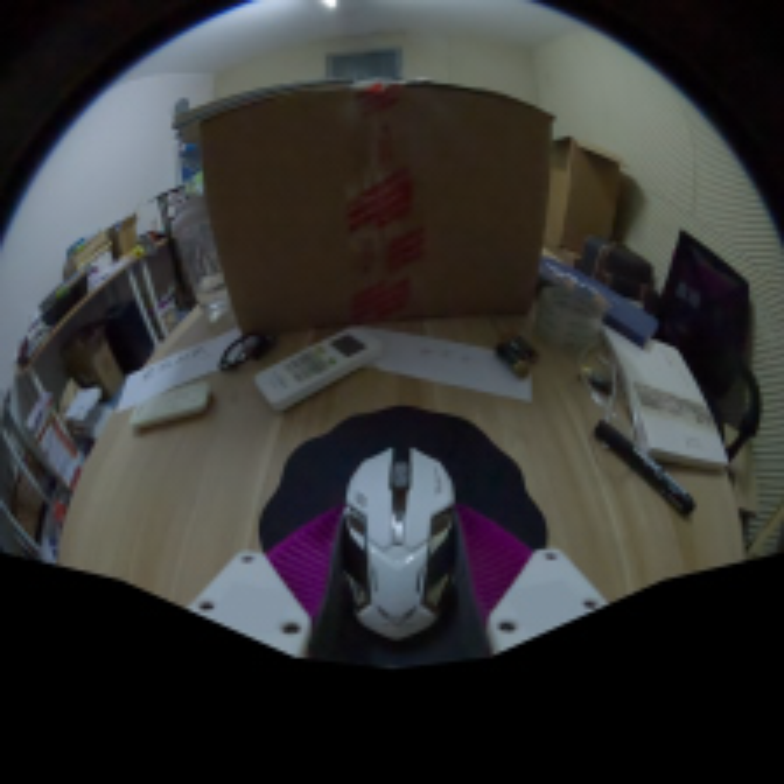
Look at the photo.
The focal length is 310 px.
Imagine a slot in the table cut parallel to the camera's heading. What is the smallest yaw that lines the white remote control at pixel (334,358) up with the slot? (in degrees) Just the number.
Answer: 50
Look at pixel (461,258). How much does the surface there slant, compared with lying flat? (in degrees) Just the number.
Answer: 87
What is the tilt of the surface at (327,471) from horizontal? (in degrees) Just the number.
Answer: 1
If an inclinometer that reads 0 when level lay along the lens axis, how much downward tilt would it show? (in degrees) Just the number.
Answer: 42
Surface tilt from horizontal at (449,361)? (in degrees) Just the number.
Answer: 1
